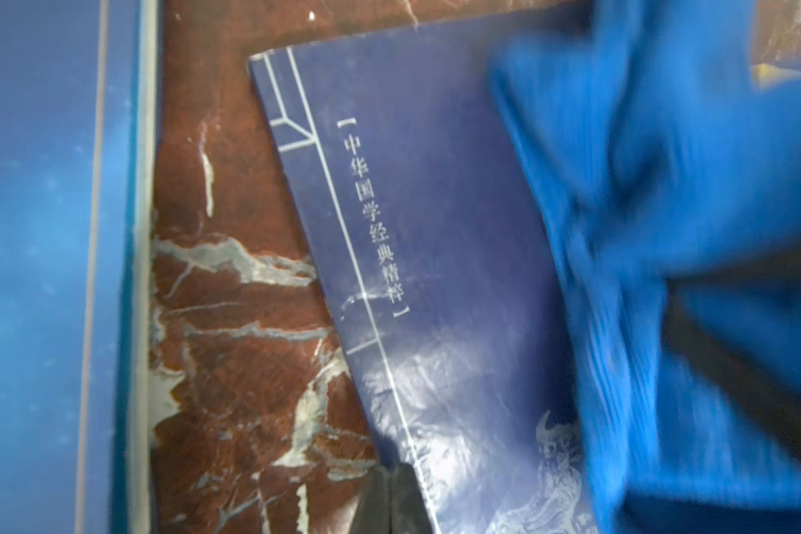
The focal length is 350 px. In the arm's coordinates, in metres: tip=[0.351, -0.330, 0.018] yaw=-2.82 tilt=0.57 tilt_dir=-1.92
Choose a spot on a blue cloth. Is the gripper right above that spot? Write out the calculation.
Blue cloth: pixel (683, 170)
Where the gripper would land: (385, 472)
Gap right in the picture ≈ 0.061 m
Gap up in the picture ≈ 0.077 m
Picture right, in the arm's axes = (cos(yaw), sin(yaw)) = (cos(-2.82), sin(-2.82)) = (-0.949, -0.316)
Picture up, in the arm's axes = (-sin(yaw), cos(yaw)) = (0.316, -0.949)
Move = gap right * picture right + gap up * picture up = 0.061 * (-0.949, -0.316) + 0.077 * (0.316, -0.949) = (-0.034, -0.092) m
Target = tip + move = (0.351, -0.330) + (-0.034, -0.092) = (0.317, -0.422) m
Length of the move = sqrt((-0.034)^2 + (-0.092)^2) = 0.098 m
Lined up (within 0.02 m)? 0.098 >= 0.02, so no
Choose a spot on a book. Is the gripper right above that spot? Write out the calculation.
Book: pixel (27, 96)
Where the gripper would land: (385, 472)
Gap right in the picture ≈ -0.072 m
Gap up in the picture ≈ 0.084 m
Picture right, in the arm's axes = (cos(yaw), sin(yaw)) = (cos(-2.82), sin(-2.82)) = (-0.949, -0.316)
Picture up, in the arm's axes = (-sin(yaw), cos(yaw)) = (0.316, -0.949)
Move = gap right * picture right + gap up * picture up = -0.072 * (-0.949, -0.316) + 0.084 * (0.316, -0.949) = (0.095, -0.057) m
Target = tip + move = (0.351, -0.330) + (0.095, -0.057) = (0.446, -0.387) m
Length of the move = sqrt(0.095^2 + (-0.057)^2) = 0.111 m
Lined up (within 0.02 m)? 0.111 >= 0.02, so no
